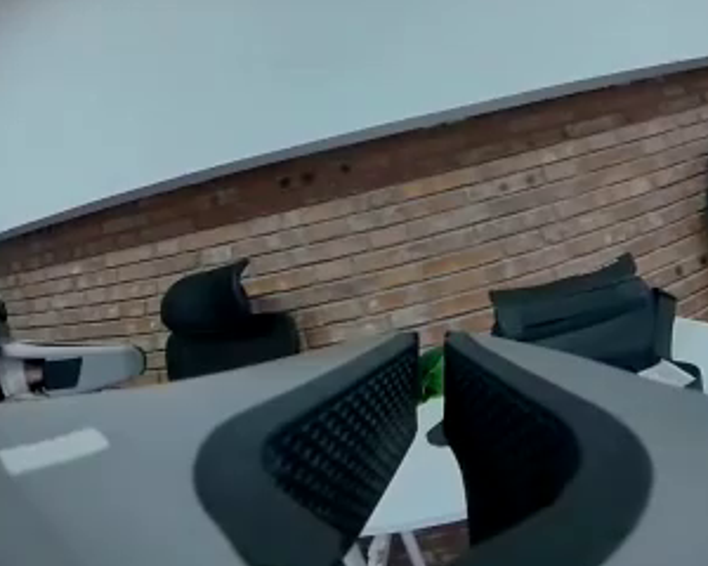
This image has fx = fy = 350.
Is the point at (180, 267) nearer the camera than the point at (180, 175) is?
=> no
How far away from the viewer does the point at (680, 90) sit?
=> roughly 76.8 centimetres
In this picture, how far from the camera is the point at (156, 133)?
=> roughly 98.9 centimetres
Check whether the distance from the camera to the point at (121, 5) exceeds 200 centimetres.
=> no
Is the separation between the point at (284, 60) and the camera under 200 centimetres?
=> yes
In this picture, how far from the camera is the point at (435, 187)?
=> roughly 98.2 centimetres
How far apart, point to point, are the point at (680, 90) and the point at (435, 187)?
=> roughly 96.4 centimetres
